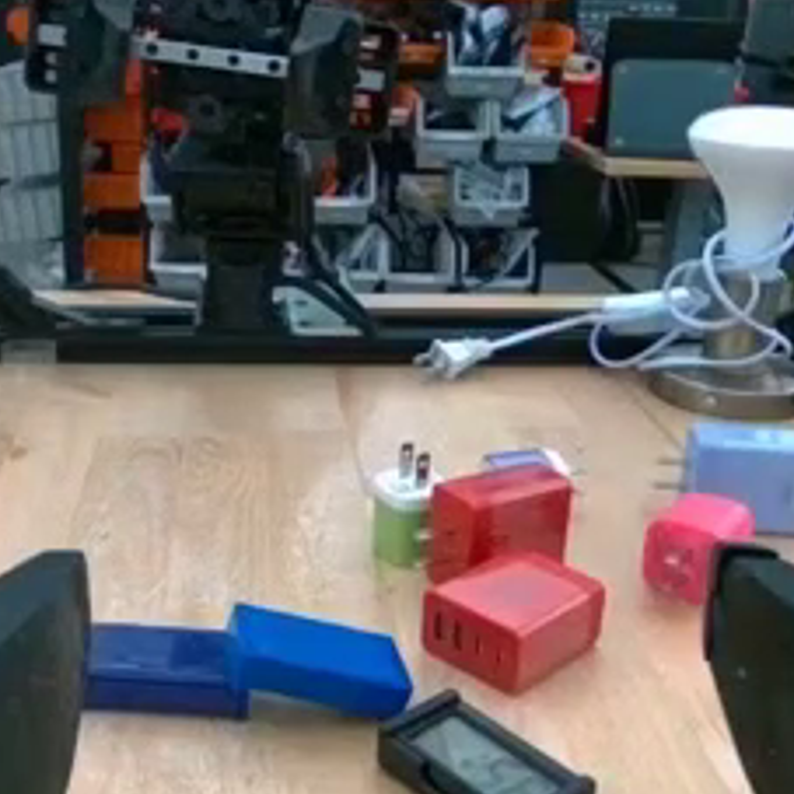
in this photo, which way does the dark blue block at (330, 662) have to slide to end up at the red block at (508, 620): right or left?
Right.
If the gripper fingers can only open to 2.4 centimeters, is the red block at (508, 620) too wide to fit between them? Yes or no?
Yes.
